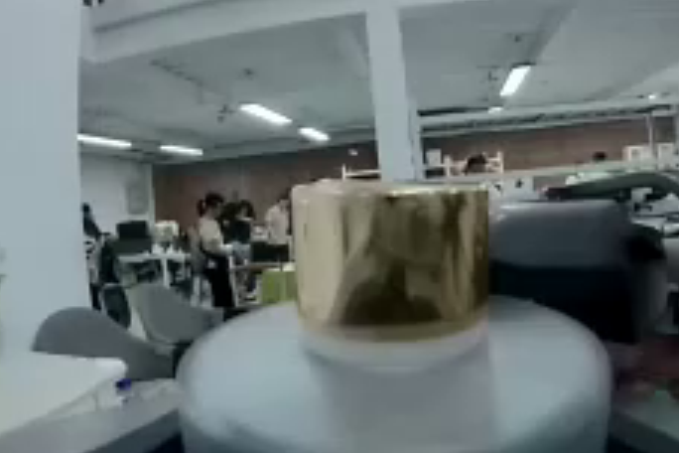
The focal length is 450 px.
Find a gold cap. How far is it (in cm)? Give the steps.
Location: (388, 263)
Endpoints: (390, 186), (390, 338)
Size in the image = 338 - 186 = 152 px
Real size ~ 2.7 cm
Distance from the camera = focal length * real size / size in the image = 450 * 2.7 / 152 = 8.0 cm
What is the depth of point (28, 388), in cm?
68.2
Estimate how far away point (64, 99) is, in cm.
127.7
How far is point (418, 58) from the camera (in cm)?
414.3
